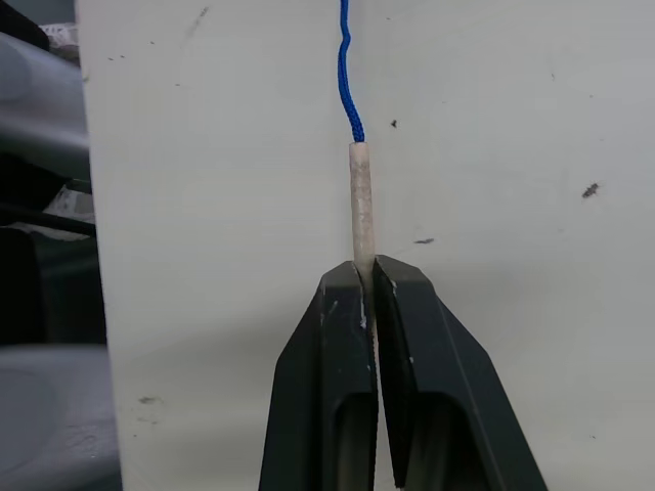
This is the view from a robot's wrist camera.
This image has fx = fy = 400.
Pixel (28, 402) further away than pixel (449, 180)? True or false?
True
Quick one: depth of pixel (117, 72) (inches)? Tell me briefly.
Roughly 5.5 inches from the viewpoint.
Estimate the camera's range to pixel (489, 218). In inches, please. Tell me briefly.
Pixel (489, 218) sits about 5.1 inches away.
From where this photo was taken, how far away is pixel (560, 231) (inches)? Tell me briefly.
The depth is 5.1 inches.
